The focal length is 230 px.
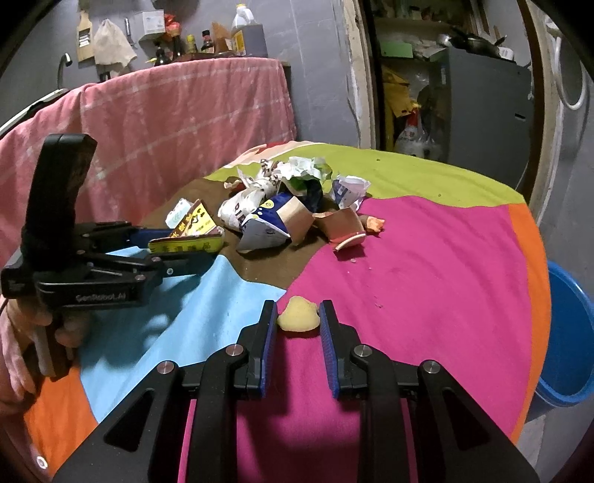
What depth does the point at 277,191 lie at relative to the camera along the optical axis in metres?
0.220

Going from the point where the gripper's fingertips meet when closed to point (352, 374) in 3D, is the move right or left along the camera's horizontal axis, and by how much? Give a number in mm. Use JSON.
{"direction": "right", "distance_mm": 19}

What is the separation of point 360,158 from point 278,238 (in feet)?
0.711

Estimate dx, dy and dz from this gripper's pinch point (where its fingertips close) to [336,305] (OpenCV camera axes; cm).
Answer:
(2.4, -0.2, 0.3)

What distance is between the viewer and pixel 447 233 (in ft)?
0.526

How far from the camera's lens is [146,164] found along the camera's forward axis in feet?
0.964

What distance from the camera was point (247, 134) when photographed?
0.486 meters

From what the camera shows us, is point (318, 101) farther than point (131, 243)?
Yes

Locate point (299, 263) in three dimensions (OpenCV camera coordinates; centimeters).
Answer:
(0.4, 1.1, 16.5)

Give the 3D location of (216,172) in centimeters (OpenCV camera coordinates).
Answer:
(-13.9, -13.3, 37.5)

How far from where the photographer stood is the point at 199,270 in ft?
0.542

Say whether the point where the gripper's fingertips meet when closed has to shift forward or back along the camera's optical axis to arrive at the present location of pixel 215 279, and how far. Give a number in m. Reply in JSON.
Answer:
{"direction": "forward", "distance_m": 0.022}

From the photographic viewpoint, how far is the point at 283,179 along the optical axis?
0.677 feet

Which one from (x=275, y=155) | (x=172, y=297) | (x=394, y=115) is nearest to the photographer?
(x=172, y=297)

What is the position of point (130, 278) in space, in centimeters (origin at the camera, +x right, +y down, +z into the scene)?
(-9.3, 1.7, 10.5)

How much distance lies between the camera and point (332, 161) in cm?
31.8

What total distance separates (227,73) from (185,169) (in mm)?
244

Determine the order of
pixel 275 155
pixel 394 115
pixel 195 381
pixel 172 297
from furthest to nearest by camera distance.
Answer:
pixel 394 115, pixel 275 155, pixel 172 297, pixel 195 381

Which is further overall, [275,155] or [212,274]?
[275,155]

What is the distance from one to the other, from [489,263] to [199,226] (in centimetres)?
23.4

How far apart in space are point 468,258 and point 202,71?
20.06 inches

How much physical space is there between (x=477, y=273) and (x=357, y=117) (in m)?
0.679

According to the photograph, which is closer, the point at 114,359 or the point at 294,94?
the point at 114,359

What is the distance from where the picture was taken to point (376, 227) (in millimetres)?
177

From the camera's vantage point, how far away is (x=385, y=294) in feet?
0.441

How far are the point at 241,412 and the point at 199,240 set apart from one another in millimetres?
126

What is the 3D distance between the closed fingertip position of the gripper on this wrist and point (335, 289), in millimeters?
29
